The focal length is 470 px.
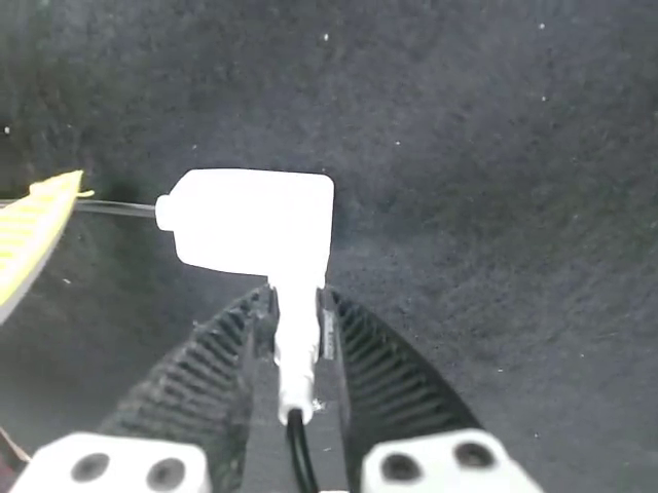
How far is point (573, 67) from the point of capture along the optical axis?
12.9 centimetres

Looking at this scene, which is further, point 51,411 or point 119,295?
point 51,411

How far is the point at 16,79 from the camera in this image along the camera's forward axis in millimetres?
137

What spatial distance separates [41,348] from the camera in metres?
0.198

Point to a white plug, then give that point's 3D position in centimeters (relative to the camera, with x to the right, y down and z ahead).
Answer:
(299, 329), at (-0.6, 2.4, 12.3)

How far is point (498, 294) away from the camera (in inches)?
6.66

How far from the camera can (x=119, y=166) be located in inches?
5.99

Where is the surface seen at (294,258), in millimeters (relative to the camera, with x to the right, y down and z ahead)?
(-9, 6, 143)

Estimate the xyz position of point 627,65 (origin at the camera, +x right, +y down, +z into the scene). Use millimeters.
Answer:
(83, -48, 128)

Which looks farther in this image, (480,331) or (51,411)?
(51,411)

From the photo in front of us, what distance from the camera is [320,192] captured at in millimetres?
143

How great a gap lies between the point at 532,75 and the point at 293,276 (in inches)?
3.46

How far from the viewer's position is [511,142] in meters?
0.140

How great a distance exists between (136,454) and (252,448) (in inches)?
6.39

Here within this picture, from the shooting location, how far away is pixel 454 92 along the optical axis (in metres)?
0.134

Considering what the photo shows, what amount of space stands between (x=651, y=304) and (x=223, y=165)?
0.519 feet

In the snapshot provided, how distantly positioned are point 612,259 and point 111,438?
0.520ft

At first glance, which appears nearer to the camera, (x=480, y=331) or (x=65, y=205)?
(x=65, y=205)
